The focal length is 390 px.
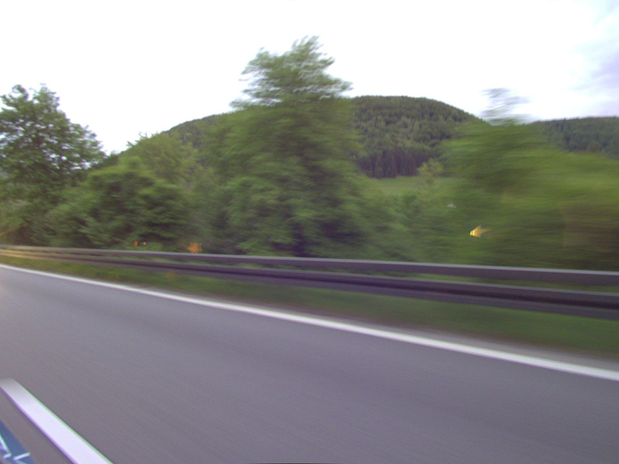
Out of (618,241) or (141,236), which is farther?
(141,236)

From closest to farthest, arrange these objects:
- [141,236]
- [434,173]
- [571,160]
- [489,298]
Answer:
[489,298]
[571,160]
[141,236]
[434,173]

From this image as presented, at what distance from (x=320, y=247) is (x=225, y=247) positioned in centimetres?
680

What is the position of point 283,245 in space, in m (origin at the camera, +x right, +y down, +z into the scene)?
(-1.69, 0.88, 25.08)

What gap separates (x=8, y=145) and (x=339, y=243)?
3047 centimetres

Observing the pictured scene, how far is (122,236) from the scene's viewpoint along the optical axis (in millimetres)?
24781

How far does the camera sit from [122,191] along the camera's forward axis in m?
24.9

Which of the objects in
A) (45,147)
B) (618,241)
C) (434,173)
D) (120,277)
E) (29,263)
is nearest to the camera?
(618,241)

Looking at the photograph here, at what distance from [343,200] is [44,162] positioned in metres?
27.1

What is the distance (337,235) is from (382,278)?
1941 centimetres

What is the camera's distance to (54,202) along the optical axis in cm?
3594

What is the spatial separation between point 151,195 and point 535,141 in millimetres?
20048

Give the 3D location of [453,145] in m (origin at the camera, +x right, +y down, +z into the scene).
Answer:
(4.82, -2.83, 13.12)

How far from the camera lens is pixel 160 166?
5987cm

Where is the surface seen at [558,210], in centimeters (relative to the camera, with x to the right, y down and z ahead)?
(642, -53, 1021)

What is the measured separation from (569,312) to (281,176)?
21.6 m

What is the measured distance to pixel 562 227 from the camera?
10.3 metres

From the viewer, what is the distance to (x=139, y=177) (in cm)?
2456

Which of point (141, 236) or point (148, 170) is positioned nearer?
point (141, 236)

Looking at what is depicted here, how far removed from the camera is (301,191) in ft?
80.9

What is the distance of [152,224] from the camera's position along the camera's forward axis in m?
24.3

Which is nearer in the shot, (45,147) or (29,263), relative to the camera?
(29,263)

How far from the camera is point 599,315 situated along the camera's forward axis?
483cm
